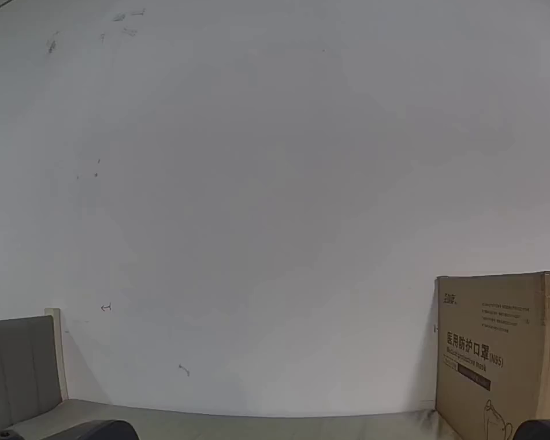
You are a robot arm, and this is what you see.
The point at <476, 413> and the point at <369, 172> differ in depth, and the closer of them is the point at <476, 413>.
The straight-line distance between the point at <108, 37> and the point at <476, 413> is 224.6 cm.
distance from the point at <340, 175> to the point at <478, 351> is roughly 75.2 cm
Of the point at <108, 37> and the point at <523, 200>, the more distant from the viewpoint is the point at <108, 37>.
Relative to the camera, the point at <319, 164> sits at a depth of 119.2 cm.
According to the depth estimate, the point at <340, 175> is 117.4 cm from the camera.
